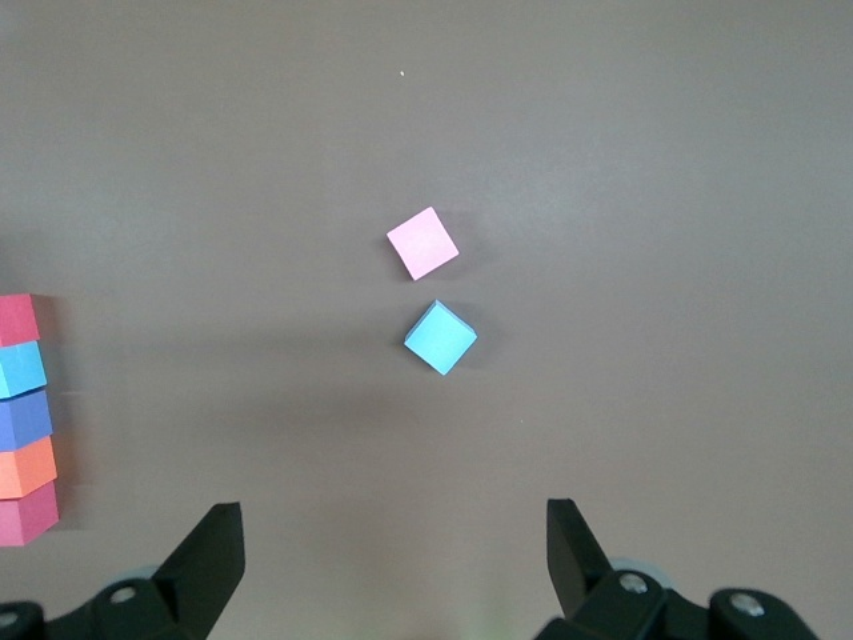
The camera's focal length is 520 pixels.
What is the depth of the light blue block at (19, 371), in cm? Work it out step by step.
Real span ≈ 5.8 cm
Endpoints: (14, 345), (23, 391)
Apparent span = √((23 − 14)² + (391 − 345)²) = 47 px
Depth = focal length × real span ÷ apparent span = 520 × 5.8 ÷ 47 = 64.2 cm
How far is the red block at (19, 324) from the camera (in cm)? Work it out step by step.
Real span ≈ 6.0 cm
Endpoints: (19, 295), (19, 343)
Apparent span = 343 − 295 = 48 px
Depth = focal length × real span ÷ apparent span = 520 × 6.0 ÷ 48 = 65.0 cm
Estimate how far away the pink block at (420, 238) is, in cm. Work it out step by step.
Real span ≈ 6.1 cm
Endpoints: (409, 220), (437, 267)
Apparent span = √((437 − 409)² + (267 − 220)²) = 55 px
Depth = focal length × real span ÷ apparent span = 520 × 6.1 ÷ 55 = 57.7 cm
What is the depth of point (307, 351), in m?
0.656
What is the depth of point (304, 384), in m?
0.662
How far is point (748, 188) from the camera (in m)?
0.616
